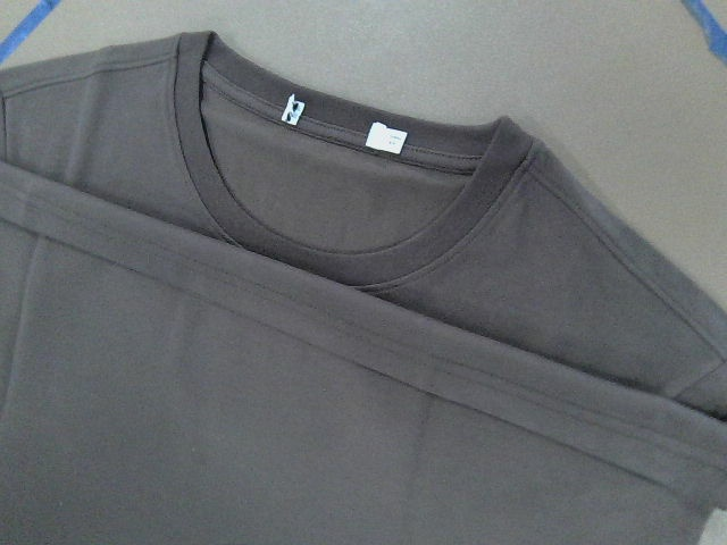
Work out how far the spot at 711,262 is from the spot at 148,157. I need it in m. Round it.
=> 0.30m
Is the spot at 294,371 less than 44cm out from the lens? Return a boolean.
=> True
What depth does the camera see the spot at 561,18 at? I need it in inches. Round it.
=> 10in
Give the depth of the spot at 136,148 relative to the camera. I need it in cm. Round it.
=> 31cm
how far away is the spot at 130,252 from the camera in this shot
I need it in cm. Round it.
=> 31cm
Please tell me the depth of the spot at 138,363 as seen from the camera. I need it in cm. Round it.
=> 32cm
